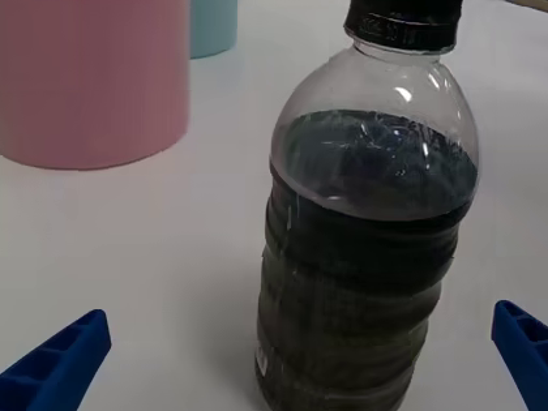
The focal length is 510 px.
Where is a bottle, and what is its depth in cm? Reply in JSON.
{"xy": [373, 175], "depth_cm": 14.3}
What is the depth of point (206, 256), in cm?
29.9
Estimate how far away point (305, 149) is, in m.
0.151
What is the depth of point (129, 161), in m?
0.371
